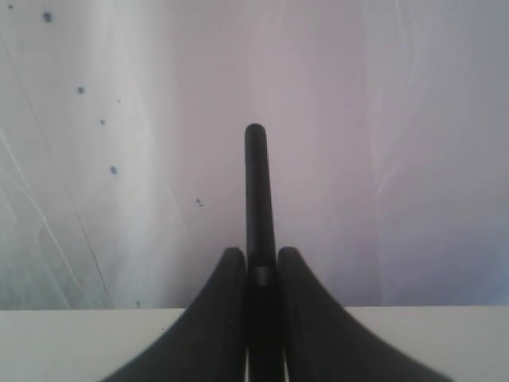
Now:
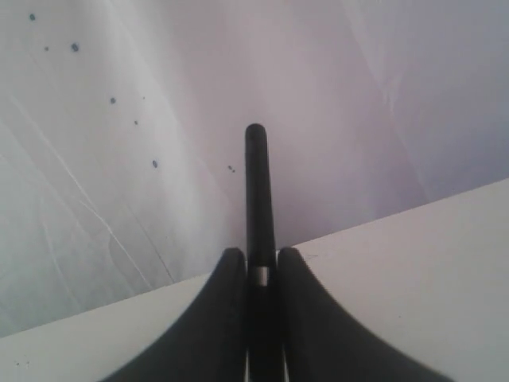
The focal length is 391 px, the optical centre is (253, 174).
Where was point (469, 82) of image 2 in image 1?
[460, 192]
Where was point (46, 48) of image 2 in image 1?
[10, 7]
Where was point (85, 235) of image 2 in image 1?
[13, 217]
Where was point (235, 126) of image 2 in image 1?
[215, 162]
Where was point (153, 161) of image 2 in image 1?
[112, 167]
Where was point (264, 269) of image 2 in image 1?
moved
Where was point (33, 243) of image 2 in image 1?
out of view
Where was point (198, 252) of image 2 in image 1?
[139, 267]
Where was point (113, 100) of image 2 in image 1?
[81, 90]
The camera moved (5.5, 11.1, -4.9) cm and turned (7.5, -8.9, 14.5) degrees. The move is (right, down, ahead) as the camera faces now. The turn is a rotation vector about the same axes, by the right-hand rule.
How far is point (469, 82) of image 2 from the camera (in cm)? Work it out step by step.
In image 1: (460, 192)
Lens distortion: small
Without the rotation = (460, 192) rotated by (-7.5, 8.9, -14.5) degrees = (551, 181)
Shift in y = 181 - 82 = 99 px
Pixels from centre = 181 - 174 = 7 px
Depth = (focal length · move down - pixels from centre · move ahead) / shift = (391 · 11.1 - 7 · (-4.9)) / 99 = (4340.1 - (-34.3)) / 99 = 4374.4 / 99 = 44.2 cm
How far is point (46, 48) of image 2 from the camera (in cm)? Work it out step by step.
In image 1: (10, 7)
Lens distortion: small
Without the rotation = (10, 7) rotated by (-7.5, 8.9, -14.5) degrees = (70, 125)
Shift in y = 125 - 48 = 77 px
Pixels from centre = 125 - 174 = -49 px
Depth = (focal length · move down - pixels from centre · move ahead) / shift = (391 · 11.1 - (-49) · (-4.9)) / 77 = (4340.1 - 240.1) / 77 = 4100 / 77 = 53.2 cm
